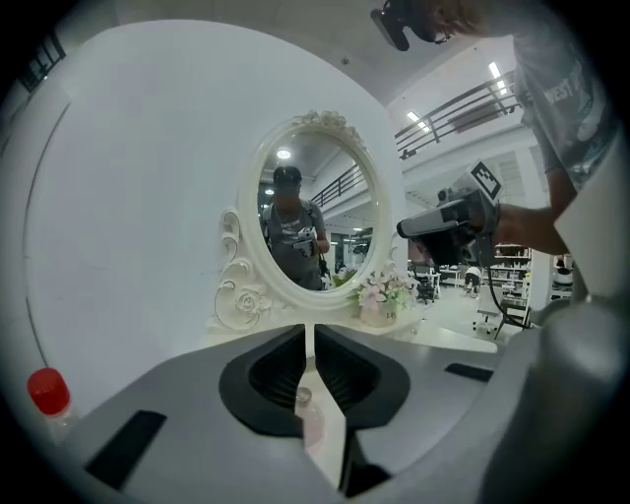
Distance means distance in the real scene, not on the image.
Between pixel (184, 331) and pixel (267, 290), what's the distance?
roughly 27.5 cm

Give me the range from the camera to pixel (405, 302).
roughly 37.1 cm

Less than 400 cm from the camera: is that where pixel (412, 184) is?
yes

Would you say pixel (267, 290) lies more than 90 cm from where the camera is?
no

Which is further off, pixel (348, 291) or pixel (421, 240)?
pixel (348, 291)

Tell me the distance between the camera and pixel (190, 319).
roughly 31.5 cm

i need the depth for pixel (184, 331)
roughly 30.6 cm

